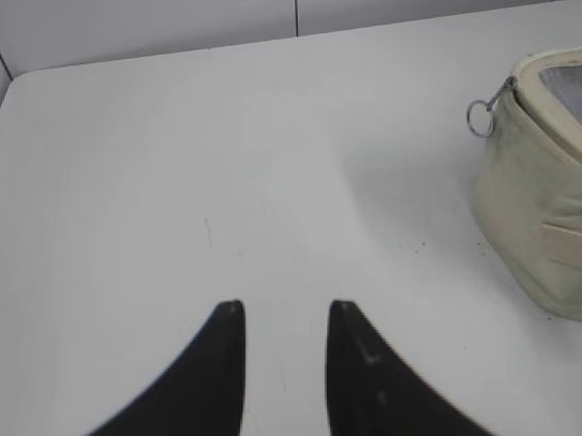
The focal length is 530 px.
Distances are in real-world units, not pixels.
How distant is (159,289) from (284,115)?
249 millimetres

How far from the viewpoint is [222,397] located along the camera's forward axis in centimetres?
8.7

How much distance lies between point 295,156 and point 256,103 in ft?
0.344

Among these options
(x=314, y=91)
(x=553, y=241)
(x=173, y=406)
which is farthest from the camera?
(x=314, y=91)

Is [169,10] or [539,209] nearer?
[539,209]

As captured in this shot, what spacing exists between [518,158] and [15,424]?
1.342 feet

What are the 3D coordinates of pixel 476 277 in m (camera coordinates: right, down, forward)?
(0.150, 0.048, 0.438)

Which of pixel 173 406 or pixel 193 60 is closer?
pixel 173 406

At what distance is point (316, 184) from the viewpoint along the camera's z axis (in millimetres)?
516

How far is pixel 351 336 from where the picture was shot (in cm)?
9.9

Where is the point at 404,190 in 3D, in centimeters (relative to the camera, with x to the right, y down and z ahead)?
(10.8, -2.7, 50.4)

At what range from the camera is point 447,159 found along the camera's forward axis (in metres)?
0.525

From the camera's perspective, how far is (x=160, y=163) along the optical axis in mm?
553

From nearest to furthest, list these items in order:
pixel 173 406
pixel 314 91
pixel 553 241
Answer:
pixel 173 406
pixel 553 241
pixel 314 91

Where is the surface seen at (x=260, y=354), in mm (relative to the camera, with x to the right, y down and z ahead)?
(-23, 104, 407)

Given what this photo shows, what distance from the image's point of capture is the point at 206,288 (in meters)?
0.447

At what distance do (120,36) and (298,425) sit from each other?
553 millimetres

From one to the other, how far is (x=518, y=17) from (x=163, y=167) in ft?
1.593

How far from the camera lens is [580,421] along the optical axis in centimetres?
36.2

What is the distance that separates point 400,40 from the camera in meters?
0.667

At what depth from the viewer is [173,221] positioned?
1.637 ft

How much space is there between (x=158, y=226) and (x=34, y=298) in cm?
12.1

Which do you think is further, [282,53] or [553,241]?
[282,53]
